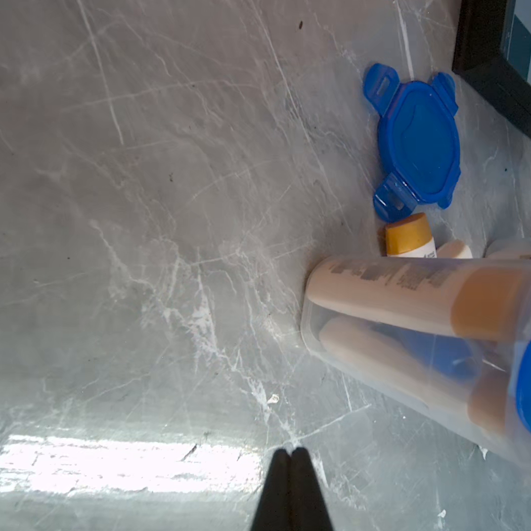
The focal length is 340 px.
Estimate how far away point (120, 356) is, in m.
0.164
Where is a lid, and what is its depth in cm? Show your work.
Location: (406, 233)
Opposite edges: (386, 242), (428, 225)
Size in the image = sqrt((428 - 386)^2 + (242 - 225)^2) = 45 px
Physical size ≈ 3.4 cm
Depth = focal length * physical size / size in the image = 340 * 3.4 / 45 = 25.7 cm
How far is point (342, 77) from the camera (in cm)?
22.5
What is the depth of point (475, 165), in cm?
31.9
